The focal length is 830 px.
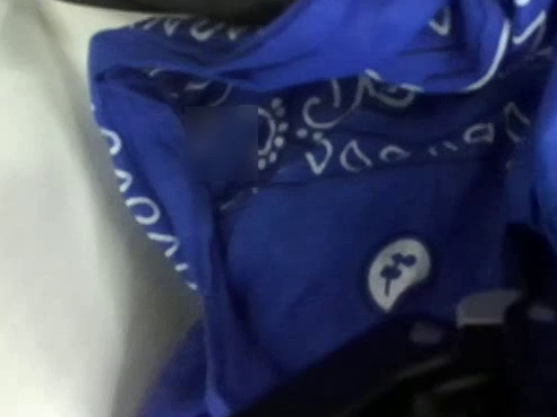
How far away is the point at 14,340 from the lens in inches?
6.68

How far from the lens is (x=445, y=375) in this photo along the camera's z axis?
11.8cm

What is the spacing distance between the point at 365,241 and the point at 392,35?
0.05 metres

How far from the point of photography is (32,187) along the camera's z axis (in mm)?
192

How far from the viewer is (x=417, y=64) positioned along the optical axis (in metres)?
0.15

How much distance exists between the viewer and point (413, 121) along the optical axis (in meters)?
0.17

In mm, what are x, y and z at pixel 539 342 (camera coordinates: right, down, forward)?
(36, 19, 113)

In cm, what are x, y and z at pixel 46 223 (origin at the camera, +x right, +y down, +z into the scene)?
(-5.0, 0.3, 19.2)

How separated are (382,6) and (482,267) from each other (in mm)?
53

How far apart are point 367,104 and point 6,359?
8.6 cm

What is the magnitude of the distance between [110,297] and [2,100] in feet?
0.17

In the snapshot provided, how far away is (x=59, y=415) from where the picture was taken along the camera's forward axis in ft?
0.56

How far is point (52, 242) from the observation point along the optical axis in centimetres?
19.1

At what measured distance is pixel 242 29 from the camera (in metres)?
0.16

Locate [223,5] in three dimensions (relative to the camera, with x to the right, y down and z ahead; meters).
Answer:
(-0.010, -0.037, 0.151)

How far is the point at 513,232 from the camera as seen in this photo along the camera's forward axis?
6.12 inches
